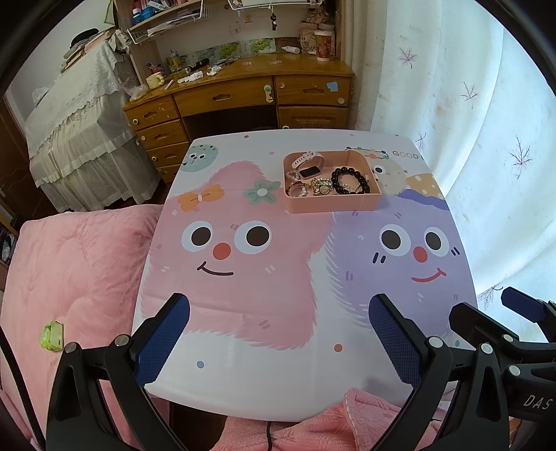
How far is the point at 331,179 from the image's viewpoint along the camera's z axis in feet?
1.40

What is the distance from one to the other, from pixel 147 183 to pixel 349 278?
1462 millimetres

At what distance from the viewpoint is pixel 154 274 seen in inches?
14.45

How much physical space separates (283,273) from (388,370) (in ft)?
0.79

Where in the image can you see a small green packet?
(52, 334)

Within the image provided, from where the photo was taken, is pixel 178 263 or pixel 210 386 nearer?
pixel 210 386

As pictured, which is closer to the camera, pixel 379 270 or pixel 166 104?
pixel 379 270

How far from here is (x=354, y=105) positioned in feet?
2.64

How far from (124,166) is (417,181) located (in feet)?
4.82

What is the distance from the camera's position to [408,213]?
15.21 inches

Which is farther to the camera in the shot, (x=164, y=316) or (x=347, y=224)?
(x=347, y=224)

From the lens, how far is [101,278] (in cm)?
50.9

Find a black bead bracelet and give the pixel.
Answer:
(349,180)

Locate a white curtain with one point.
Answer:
(469, 121)

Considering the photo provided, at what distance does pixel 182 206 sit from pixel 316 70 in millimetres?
783

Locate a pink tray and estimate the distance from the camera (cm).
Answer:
[329,202], 37.9 cm

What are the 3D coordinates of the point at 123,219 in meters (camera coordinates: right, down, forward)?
(-0.540, -0.054, 0.613)

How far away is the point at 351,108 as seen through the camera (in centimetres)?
85.4

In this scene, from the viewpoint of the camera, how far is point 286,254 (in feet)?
1.20

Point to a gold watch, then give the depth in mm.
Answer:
(322,185), 430 mm

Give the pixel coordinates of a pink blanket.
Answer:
[69,277]

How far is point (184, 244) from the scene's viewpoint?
1.296ft

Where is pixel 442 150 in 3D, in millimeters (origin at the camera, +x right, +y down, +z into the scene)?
(402, -207, 376)
